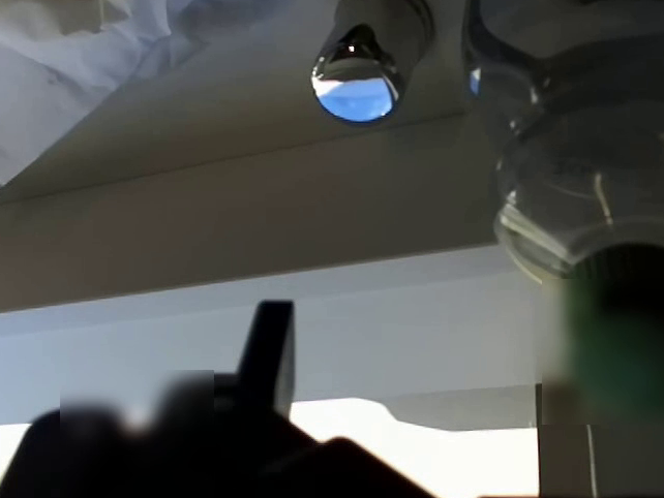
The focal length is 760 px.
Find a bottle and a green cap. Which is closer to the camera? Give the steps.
Bottle: pixel (603, 45), depth ≈ 20.7 cm
Green cap: pixel (635, 309), depth ≈ 15.4 cm
Depths: 15.4 < 20.7
Answer: green cap
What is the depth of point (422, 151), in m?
0.38
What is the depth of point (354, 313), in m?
0.35
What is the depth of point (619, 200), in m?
0.18
